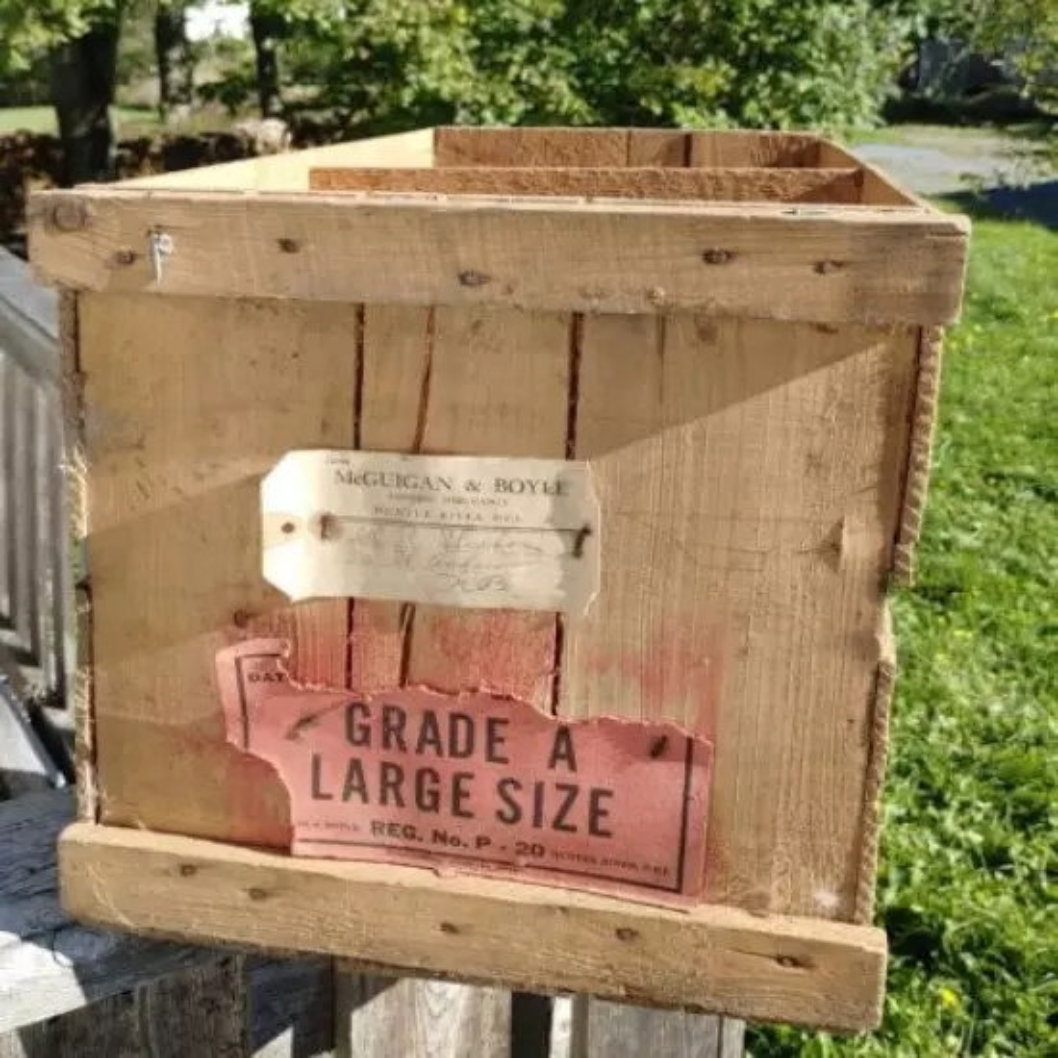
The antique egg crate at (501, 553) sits 840 mm from the camera.
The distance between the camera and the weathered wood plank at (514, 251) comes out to 812 mm.
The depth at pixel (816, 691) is 844 mm.
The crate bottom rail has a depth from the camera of 871 mm.
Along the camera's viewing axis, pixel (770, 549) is 831 mm out.
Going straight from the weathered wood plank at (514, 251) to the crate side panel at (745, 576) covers 143 mm.
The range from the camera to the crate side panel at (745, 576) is 834 mm.
